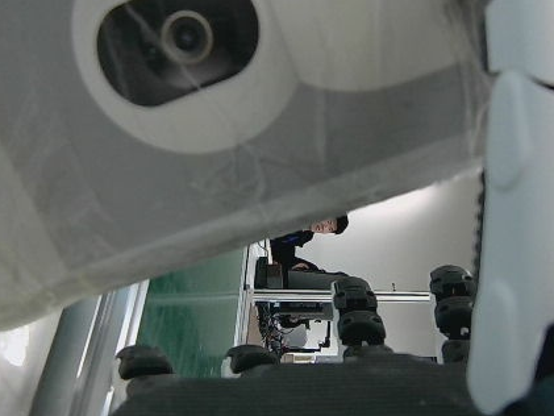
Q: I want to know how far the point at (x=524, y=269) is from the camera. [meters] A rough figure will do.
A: 0.08 meters
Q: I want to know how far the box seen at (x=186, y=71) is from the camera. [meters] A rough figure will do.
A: 0.13 meters
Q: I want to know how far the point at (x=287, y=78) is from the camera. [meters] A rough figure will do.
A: 0.13 meters
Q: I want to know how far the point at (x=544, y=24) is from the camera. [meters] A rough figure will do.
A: 0.08 meters
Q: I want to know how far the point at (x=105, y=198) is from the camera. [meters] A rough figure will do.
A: 0.15 meters
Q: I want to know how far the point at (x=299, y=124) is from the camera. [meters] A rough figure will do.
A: 0.13 meters
